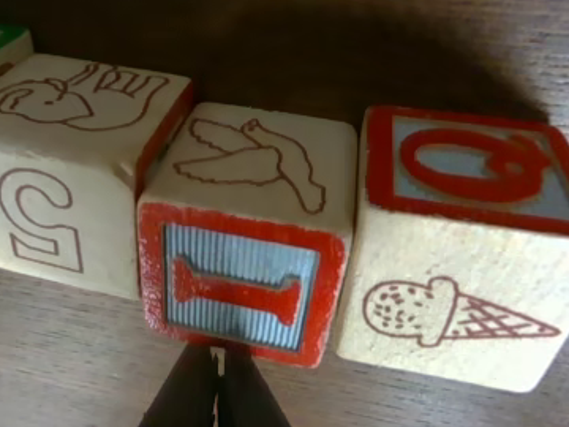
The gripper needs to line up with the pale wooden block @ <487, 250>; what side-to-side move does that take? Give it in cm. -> right: 3.4
